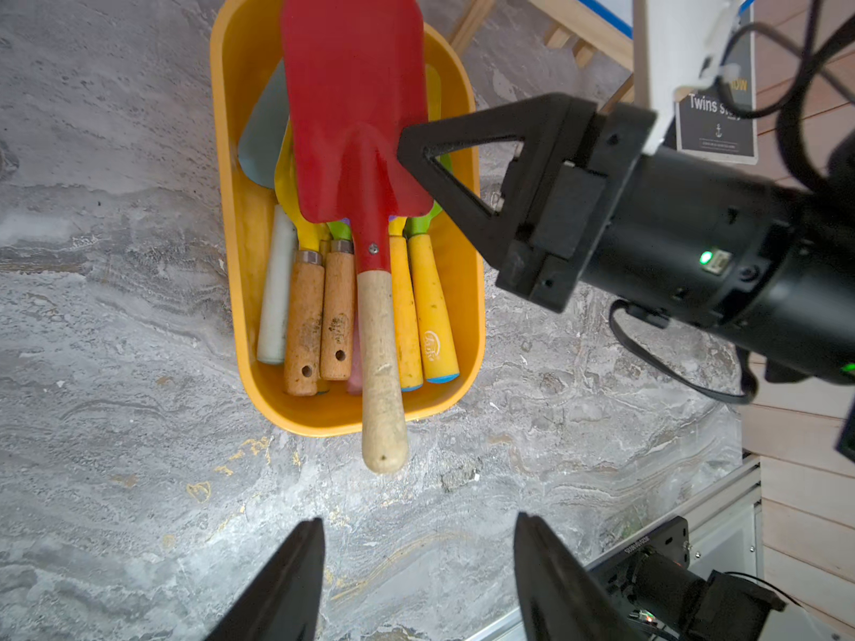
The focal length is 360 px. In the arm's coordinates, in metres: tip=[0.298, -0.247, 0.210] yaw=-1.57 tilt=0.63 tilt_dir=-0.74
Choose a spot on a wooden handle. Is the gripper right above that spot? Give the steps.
Wooden handle: at (383, 432)
Spot straight below the gripper: (316, 410)
Gap right in the picture ≈ 0.014 m
Gap up in the picture ≈ 0.006 m (measured parallel to the ground, though from here the point appears below the landing spot)
Picture right, in the arm's axes = (cos(yaw), sin(yaw)) = (cos(-1.57), sin(-1.57)) = (0.001, -1.000)
Picture up, in the arm's axes = (-sin(yaw), cos(yaw)) = (1.000, 0.001)
Move = gap right * picture right + gap up * picture up = 0.014 * (0.001, -1.000) + 0.006 * (1.000, 0.001) = (0.006, -0.014) m
New position = tip + move = (0.298, -0.247) + (0.006, -0.014) = (0.304, -0.261) m
Length of the move = sqrt(0.006^2 + (-0.014)^2) = 0.015 m
Lined up (within 0.02 m)? 0.015 < 0.02, so yes
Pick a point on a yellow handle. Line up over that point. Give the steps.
Yellow handle: at (434, 319)
Spot straight below the gripper: (316, 410)
Gap right in the picture ≈ 0.081 m
Gap up in the picture ≈ 0.054 m
Picture right, in the arm's axes = (cos(yaw), sin(yaw)) = (cos(-1.57), sin(-1.57)) = (0.001, -1.000)
Picture up, in the arm's axes = (-sin(yaw), cos(yaw)) = (1.000, 0.001)
Move = gap right * picture right + gap up * picture up = 0.081 * (0.001, -1.000) + 0.054 * (1.000, 0.001) = (0.054, -0.081) m
New position = tip + move = (0.298, -0.247) + (0.054, -0.081) = (0.352, -0.328) m
Length of the move = sqrt(0.054^2 + (-0.081)^2) = 0.097 m
Already lined up (within 0.02 m)? 0.097 >= 0.02, so no
